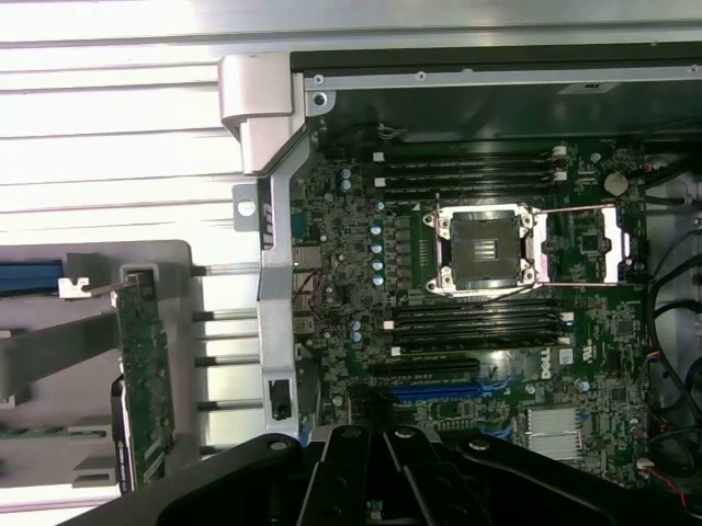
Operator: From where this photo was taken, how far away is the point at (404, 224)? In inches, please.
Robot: 14.1
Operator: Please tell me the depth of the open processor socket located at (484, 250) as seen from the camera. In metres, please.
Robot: 0.360
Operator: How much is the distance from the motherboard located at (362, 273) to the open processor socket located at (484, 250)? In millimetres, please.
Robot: 104
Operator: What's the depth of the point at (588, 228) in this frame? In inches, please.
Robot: 14.4
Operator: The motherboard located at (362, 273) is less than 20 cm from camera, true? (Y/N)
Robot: N.
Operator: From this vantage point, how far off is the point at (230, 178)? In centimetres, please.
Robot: 37.4
